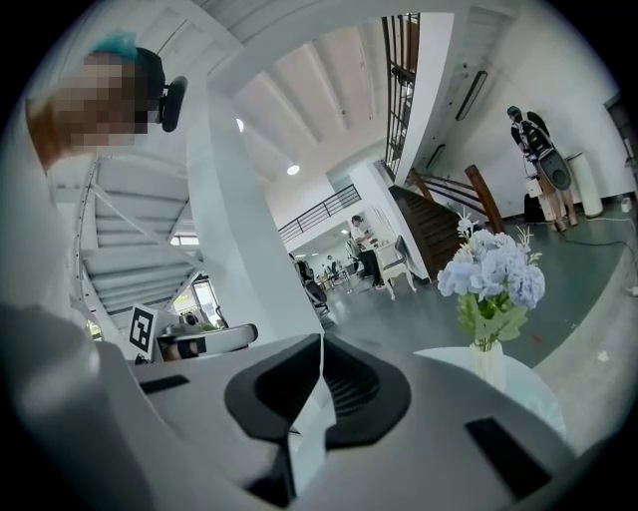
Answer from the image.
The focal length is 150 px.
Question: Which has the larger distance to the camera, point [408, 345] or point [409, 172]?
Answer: point [409, 172]

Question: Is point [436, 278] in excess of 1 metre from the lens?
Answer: yes

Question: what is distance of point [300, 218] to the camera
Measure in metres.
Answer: 6.05 metres

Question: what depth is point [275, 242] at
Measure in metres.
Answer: 0.58 metres

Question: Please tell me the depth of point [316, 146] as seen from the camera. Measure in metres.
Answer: 5.55 metres

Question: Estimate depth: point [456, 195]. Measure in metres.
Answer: 2.47 metres

